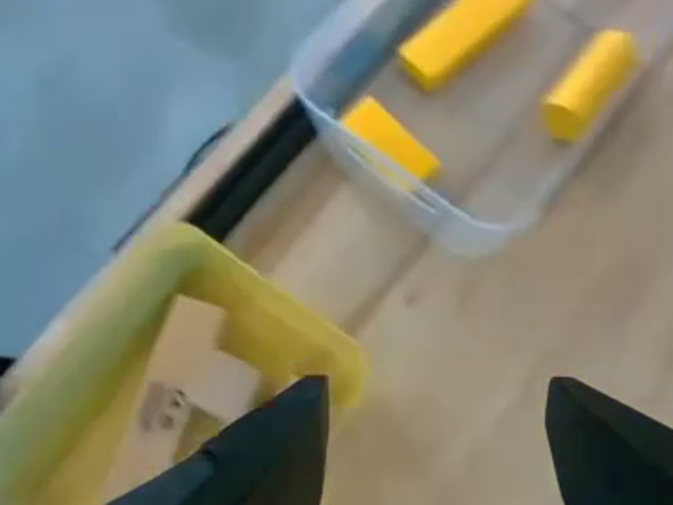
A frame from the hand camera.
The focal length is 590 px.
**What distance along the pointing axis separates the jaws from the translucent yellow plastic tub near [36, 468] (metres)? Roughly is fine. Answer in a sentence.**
In the pointing direction, the distance still to close between the jaws and the translucent yellow plastic tub near [36, 468] is 0.16 m.

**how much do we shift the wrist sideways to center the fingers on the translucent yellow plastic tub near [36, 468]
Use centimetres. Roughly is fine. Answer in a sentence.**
The off-center distance of the translucent yellow plastic tub near [36, 468] from the gripper centerline is 20 cm to the left.

